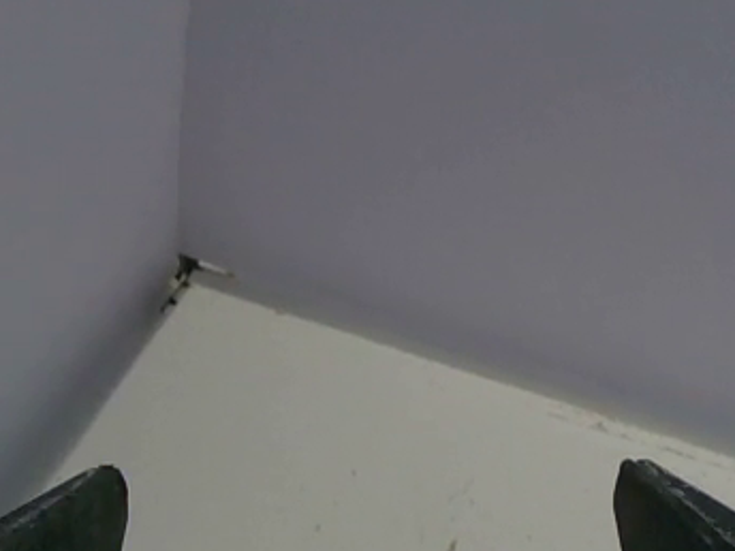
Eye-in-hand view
- At what distance from the camera does the spot at x=605, y=496 appear?
[1] 711 mm
[2] 1255 mm
- 1
- So how far away from us is the spot at x=718, y=317 in this picture?
[1] 1162 mm
[2] 731 mm
- 2
- Quick one: depth of the spot at x=319, y=16?
[1] 681 mm
[2] 386 mm
[3] 218 mm
[4] 1203 mm
- 1
